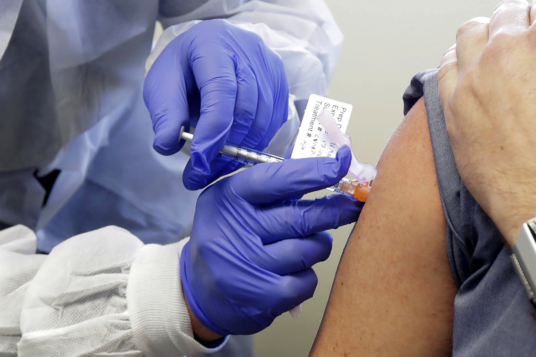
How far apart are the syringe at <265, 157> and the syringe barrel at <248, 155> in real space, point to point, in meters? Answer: 0.011
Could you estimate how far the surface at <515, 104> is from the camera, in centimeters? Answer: 18.9
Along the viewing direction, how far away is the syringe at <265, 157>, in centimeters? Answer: 29.5
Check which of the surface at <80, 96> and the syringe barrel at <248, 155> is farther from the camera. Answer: surface at <80, 96>
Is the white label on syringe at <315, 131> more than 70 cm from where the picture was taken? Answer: no
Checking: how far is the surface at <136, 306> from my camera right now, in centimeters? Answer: 29.3
